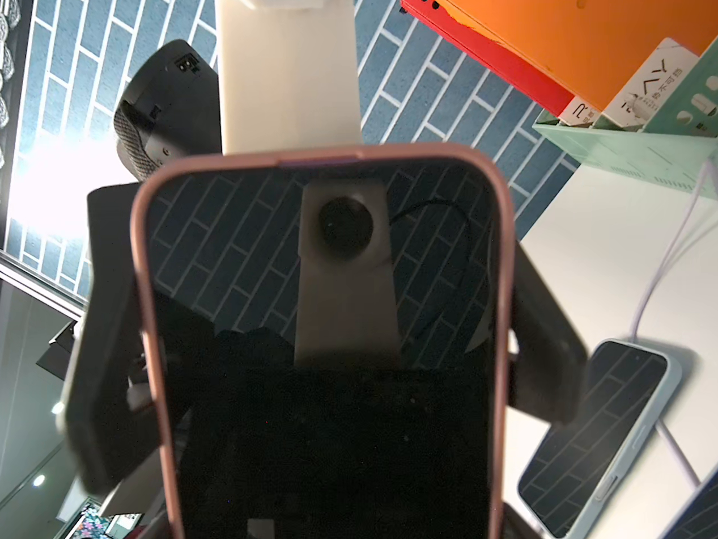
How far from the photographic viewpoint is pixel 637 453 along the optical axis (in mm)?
274

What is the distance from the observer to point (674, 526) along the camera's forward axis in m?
0.223

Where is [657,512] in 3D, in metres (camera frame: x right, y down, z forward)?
(0.182, 0.140, 0.242)

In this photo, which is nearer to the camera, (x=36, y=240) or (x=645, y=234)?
(x=645, y=234)

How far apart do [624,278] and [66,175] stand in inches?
33.01

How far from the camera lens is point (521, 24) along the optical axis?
0.360 meters

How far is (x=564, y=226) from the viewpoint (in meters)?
0.511

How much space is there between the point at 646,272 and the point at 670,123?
112mm

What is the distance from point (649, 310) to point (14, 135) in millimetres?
935

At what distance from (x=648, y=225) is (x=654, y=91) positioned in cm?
11.0

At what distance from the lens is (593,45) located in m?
0.343

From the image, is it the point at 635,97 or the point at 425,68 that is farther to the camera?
the point at 425,68

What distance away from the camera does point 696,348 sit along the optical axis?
28.2cm

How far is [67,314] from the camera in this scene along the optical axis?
2.418 ft

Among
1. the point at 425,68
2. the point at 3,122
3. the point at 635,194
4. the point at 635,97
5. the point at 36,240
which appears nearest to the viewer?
the point at 635,97

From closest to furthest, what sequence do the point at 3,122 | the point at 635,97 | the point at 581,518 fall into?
the point at 581,518 < the point at 635,97 < the point at 3,122

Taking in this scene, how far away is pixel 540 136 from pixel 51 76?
30.42 inches

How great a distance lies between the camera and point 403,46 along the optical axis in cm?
57.5

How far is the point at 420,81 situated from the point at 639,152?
32.3cm

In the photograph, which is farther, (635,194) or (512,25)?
(635,194)

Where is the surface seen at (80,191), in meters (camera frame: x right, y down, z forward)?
(-0.511, -0.131, 0.664)

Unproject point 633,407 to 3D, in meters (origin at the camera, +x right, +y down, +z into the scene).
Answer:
(0.192, 0.092, 0.283)

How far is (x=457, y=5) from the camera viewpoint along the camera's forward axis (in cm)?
37.5
